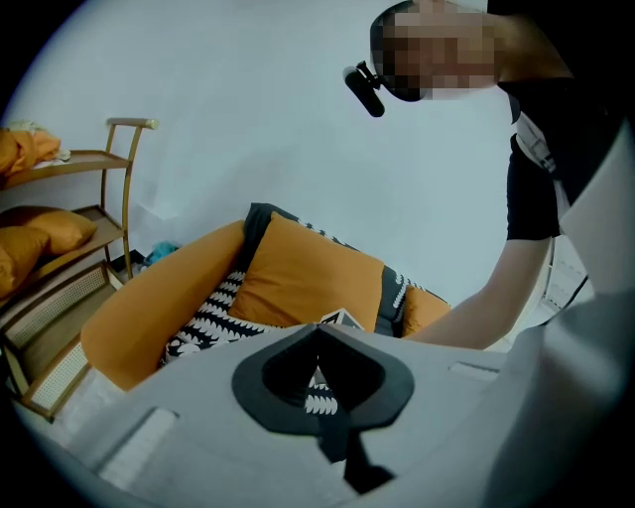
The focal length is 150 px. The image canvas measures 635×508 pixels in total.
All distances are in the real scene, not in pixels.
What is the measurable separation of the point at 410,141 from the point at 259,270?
2.845 feet

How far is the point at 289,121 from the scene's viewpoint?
50.8 cm

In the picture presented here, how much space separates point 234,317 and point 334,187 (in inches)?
24.46

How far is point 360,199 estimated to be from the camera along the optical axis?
650 mm

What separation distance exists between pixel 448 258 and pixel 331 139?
0.991 meters

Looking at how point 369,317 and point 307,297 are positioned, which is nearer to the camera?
point 307,297

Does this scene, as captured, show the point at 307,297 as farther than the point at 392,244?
No

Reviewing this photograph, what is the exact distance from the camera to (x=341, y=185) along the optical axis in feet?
2.043

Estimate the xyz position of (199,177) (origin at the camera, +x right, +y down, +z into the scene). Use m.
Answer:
(-0.555, -0.347, 0.552)

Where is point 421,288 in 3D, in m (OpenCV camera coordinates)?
(0.654, 0.237, 0.835)

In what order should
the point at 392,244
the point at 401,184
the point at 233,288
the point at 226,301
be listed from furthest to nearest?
the point at 392,244 > the point at 401,184 > the point at 233,288 > the point at 226,301

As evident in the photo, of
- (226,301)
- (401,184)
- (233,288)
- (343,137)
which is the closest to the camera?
(226,301)

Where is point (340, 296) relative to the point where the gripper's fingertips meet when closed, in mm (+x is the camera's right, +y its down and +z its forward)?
(68, 101, 388)

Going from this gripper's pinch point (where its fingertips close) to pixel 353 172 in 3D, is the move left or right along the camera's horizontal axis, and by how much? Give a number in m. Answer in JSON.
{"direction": "right", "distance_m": 0.146}

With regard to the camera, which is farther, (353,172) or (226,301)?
(353,172)

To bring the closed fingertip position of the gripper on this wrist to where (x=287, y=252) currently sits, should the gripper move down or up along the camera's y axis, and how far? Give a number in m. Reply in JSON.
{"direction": "up", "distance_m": 0.049}

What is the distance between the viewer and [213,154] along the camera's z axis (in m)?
0.523

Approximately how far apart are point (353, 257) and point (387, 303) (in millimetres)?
390

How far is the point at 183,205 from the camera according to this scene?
58.6cm

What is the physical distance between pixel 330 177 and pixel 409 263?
637 mm

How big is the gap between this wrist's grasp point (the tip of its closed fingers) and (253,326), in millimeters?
384

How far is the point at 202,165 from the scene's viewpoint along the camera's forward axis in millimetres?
534

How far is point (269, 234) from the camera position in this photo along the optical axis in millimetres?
509

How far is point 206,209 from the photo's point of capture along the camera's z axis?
0.609 m

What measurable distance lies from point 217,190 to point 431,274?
4.228 feet

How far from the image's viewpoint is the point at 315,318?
0.444 meters

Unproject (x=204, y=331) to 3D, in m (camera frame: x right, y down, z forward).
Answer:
(-0.286, 0.204, 0.298)
